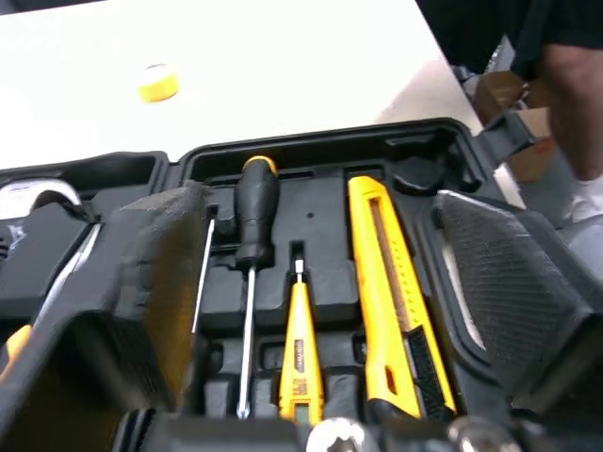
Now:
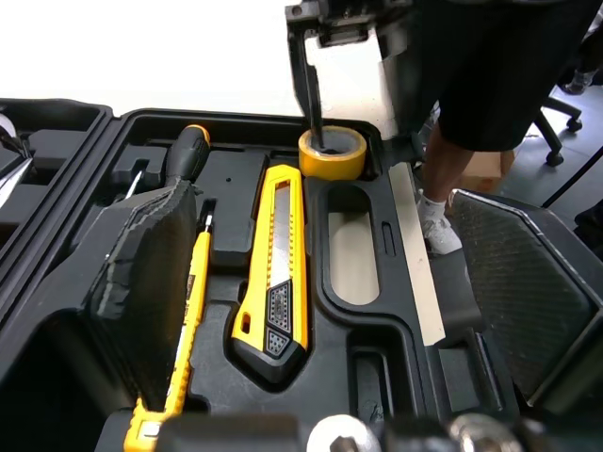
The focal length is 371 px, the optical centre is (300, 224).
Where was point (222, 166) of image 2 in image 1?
[299, 198]
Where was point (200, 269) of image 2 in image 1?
[306, 331]
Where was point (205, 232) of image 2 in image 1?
[300, 282]
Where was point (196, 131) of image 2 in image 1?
[260, 163]
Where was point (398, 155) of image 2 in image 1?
[496, 152]
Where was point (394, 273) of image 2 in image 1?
hidden
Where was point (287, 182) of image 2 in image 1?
[376, 206]
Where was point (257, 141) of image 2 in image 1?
[328, 161]
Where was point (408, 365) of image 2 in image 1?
out of view
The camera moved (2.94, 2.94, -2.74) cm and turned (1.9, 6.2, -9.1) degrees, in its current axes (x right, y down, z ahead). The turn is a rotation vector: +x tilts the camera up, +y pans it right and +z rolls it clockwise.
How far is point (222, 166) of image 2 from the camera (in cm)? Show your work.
Same point in image 1: (299, 198)
Lens distortion: small
Without the rotation = (299, 198) rotated by (-1.9, -6.2, 9.1) degrees = (262, 207)
Shift in y = 207 - 166 = 41 px
Pixels from centre = 207 - 224 = -17 px
Depth = (focal length · move down - pixels from centre · move ahead) / shift = (371 · 2.94 - (-17) · (-2.74)) / 41 = (1090.74 - 46.58) / 41 = 1044.16 / 41 = 25.5 cm
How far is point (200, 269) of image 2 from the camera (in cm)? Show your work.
Same point in image 1: (306, 331)
Lens distortion: small
Without the rotation = (306, 331) rotated by (-1.9, -6.2, 9.1) degrees = (247, 342)
Shift in y = 342 - 269 = 73 px
Pixels from centre = 342 - 224 = 118 px
Depth = (focal length · move down - pixels from centre · move ahead) / shift = (371 · 2.94 - 118 · (-2.74)) / 73 = (1090.74 - (-323.32)) / 73 = 1414.06 / 73 = 19.4 cm
